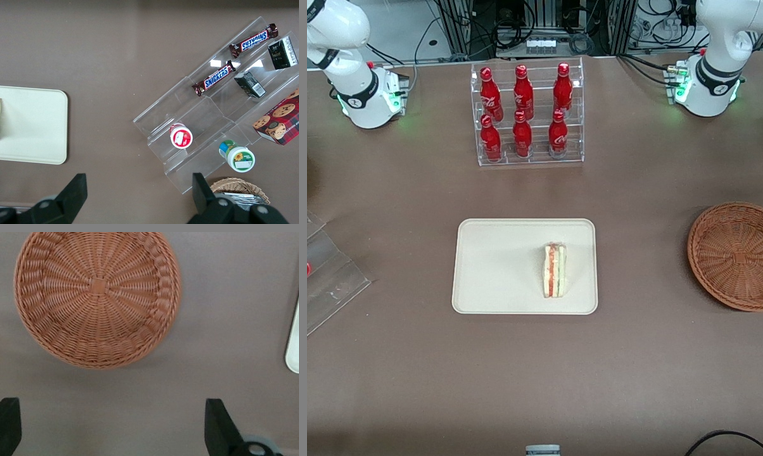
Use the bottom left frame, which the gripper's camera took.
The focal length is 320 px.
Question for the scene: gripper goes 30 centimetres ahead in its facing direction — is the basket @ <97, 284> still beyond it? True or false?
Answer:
true
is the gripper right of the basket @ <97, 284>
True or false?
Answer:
true
